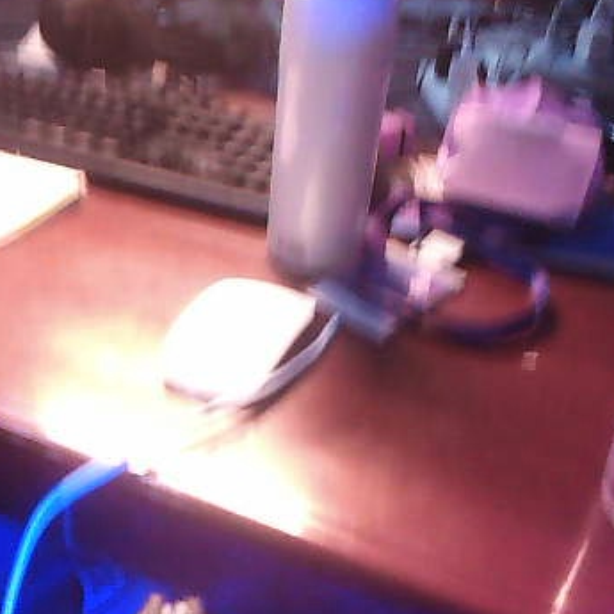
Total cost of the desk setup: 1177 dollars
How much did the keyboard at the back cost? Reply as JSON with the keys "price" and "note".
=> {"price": null, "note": "The photo doesn't show what the keyboard cost, so I can't tell."}
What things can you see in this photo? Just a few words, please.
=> Keyboard, mouse, tall cylinder, cables, pinkish boxy object, desk
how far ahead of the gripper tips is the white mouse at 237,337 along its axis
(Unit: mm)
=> roughly 302 millimetres
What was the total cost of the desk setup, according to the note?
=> The desk setup cost 1177 dollars in total.
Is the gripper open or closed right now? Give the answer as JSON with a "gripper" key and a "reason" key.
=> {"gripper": "unknown", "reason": "No gripper fingers or jaws can be clearly made out in the photo."}
